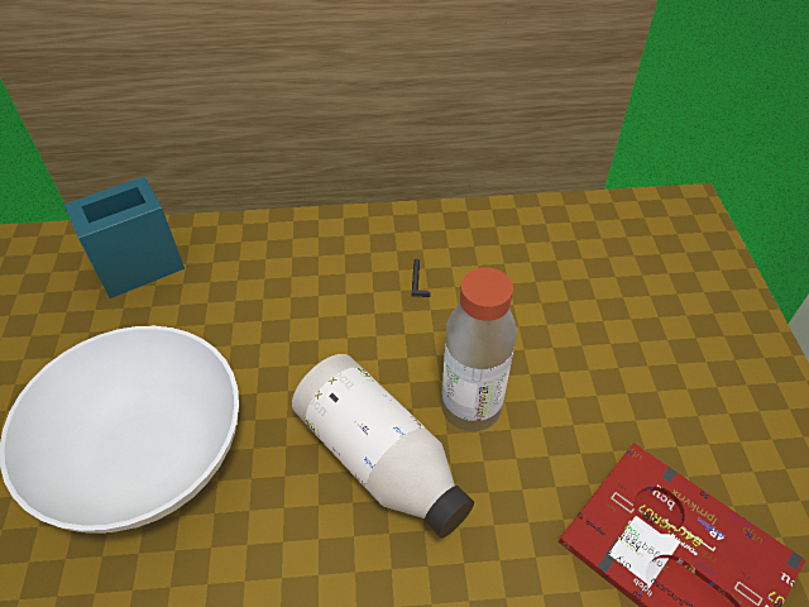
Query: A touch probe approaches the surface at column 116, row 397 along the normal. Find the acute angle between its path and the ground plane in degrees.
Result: 55°
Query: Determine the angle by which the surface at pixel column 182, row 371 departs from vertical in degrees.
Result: 40°
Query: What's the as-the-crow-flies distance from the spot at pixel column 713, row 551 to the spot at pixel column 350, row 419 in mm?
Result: 237mm
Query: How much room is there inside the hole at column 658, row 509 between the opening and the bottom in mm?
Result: 6mm
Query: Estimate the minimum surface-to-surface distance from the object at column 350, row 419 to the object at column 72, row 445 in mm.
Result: 35mm
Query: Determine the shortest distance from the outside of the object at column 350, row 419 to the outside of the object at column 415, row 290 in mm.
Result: 95mm
